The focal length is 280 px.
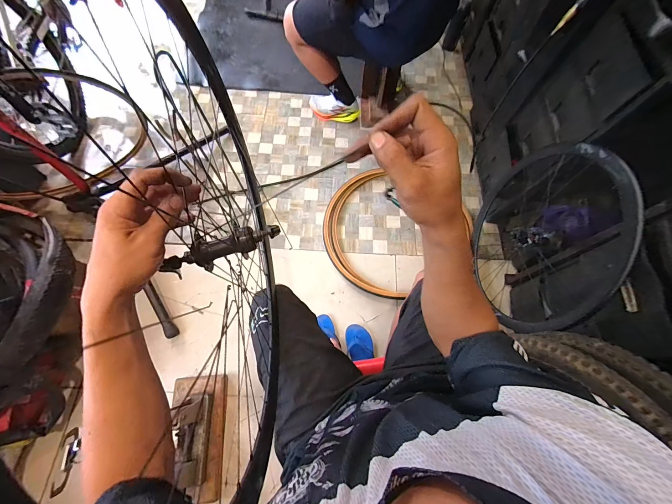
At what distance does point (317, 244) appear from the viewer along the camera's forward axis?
1272 mm

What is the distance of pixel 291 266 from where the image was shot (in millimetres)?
1211

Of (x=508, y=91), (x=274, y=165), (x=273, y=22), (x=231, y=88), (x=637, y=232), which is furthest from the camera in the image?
(x=273, y=22)

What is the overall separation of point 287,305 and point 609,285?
778 mm

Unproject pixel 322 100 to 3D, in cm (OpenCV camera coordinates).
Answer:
(-7.1, -80.5, 151.0)

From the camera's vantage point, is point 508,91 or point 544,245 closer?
point 544,245

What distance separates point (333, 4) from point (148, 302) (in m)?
1.305

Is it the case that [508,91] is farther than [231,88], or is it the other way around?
[231,88]

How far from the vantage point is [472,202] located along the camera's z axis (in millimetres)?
1332

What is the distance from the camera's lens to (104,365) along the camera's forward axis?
0.286 meters

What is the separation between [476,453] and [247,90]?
6.026 feet

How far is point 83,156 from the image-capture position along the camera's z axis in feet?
4.660

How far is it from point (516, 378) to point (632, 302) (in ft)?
1.991

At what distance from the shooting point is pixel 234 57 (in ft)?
5.585

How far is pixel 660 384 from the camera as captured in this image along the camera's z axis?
1.781 ft

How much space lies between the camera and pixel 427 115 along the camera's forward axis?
25.3 cm

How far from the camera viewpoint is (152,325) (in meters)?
1.066

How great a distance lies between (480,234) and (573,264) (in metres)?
0.476

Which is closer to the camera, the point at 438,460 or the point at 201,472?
the point at 438,460

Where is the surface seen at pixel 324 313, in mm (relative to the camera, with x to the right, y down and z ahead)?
(-45, 249, 1152)

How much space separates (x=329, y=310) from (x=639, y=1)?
1.257 metres

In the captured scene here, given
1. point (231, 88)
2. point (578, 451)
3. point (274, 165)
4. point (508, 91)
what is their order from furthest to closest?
point (231, 88), point (274, 165), point (508, 91), point (578, 451)

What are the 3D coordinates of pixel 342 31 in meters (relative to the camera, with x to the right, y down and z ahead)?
(0.024, -0.859, 1.105)
